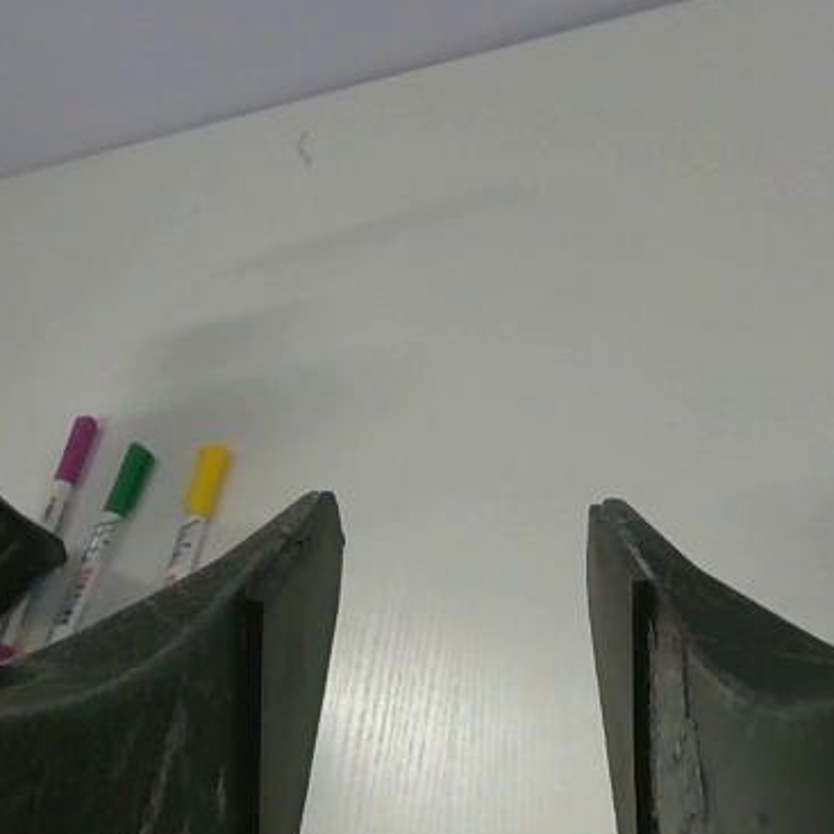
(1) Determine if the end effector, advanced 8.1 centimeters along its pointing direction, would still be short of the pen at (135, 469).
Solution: Yes
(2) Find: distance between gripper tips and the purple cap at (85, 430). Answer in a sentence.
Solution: The Euclidean distance from the gripper fingertips to the purple cap at (85, 430) is 42.4 centimeters.
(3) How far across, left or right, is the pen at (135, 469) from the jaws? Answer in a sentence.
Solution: The left/right gap between the gripper fingers and the pen at (135, 469) measures 19.1 centimeters left.
